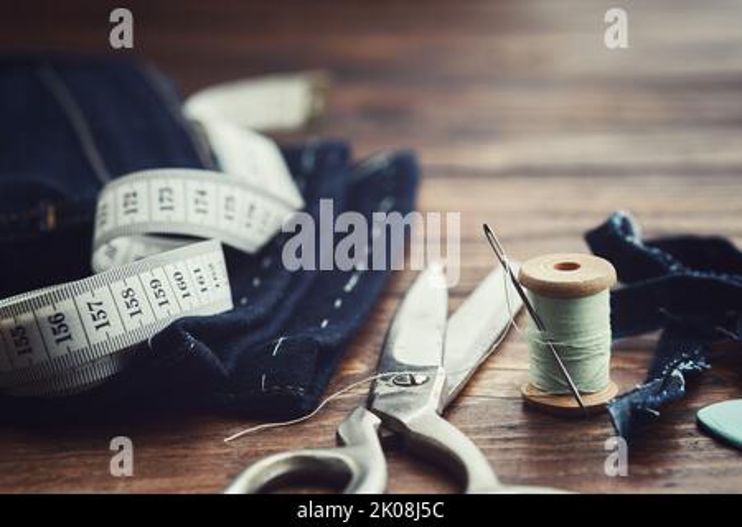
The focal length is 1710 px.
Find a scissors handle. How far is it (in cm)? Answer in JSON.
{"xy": [325, 461], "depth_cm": 38.1}
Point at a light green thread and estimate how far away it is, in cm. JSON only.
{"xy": [571, 343], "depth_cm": 41.3}
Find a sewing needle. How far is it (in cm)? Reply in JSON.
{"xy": [531, 312], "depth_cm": 41.4}
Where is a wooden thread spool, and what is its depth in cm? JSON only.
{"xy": [568, 289], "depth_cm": 40.6}
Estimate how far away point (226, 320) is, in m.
0.44
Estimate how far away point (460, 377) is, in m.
0.43
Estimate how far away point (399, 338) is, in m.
0.44
